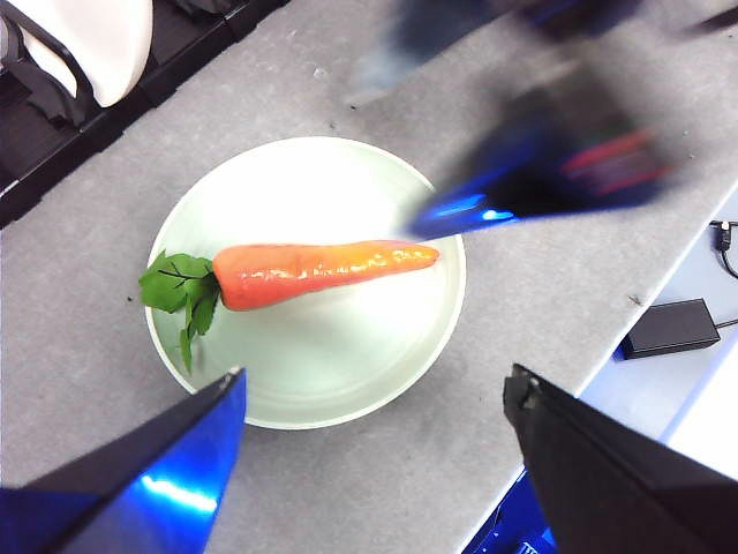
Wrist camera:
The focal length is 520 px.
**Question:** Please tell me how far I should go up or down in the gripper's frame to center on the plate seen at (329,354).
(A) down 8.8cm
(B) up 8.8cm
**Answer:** A

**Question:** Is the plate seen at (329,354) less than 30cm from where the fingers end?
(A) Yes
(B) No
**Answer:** A

